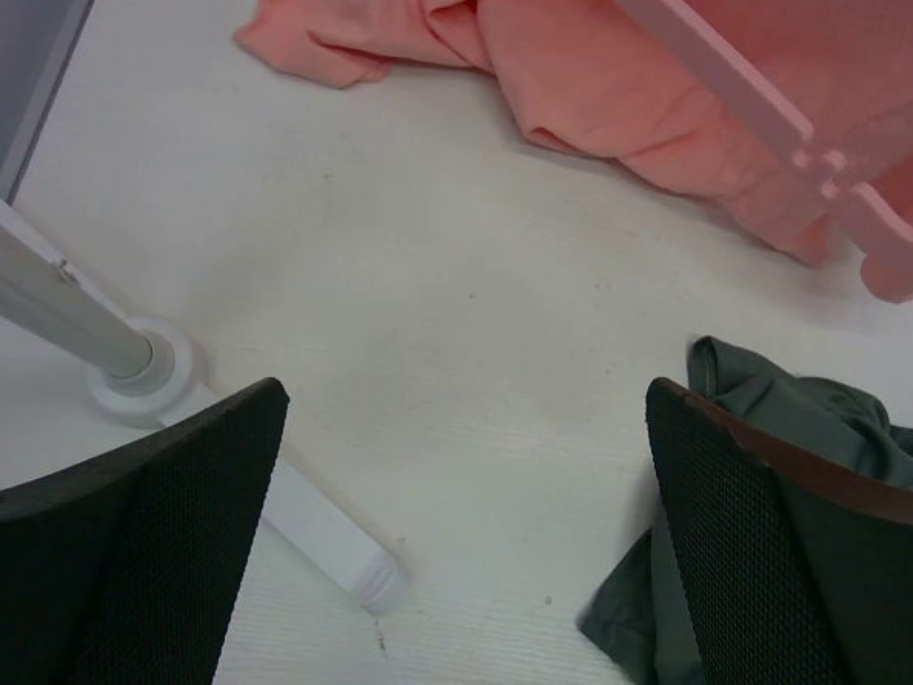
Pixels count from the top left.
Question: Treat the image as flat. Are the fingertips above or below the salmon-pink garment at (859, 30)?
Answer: Below

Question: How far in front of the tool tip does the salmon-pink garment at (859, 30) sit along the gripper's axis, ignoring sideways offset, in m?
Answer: 0.24 m

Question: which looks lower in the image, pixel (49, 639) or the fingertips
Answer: Pixel (49, 639)

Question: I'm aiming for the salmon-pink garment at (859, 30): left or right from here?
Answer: Right

